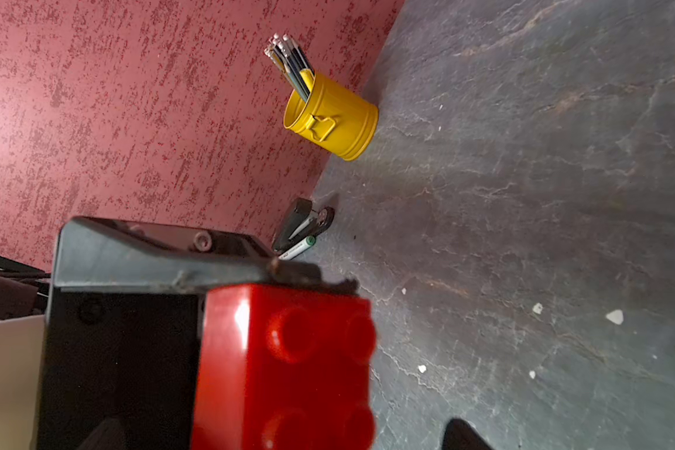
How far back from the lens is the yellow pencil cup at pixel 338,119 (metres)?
approximately 0.567 metres
